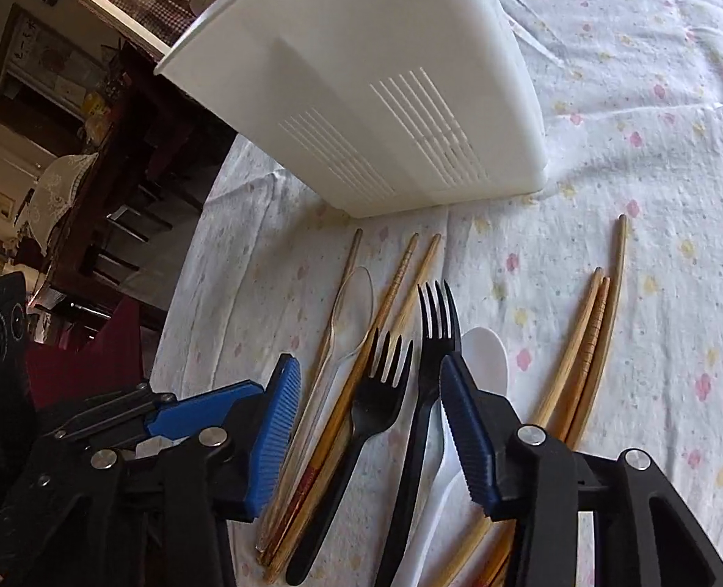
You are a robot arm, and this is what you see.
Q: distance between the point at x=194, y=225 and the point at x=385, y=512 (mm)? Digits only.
2253
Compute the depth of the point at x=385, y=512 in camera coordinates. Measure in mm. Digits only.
167
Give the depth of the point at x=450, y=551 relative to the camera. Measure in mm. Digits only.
141
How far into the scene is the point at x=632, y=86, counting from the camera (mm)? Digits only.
156
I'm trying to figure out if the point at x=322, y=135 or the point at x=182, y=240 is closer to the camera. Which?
point at x=322, y=135
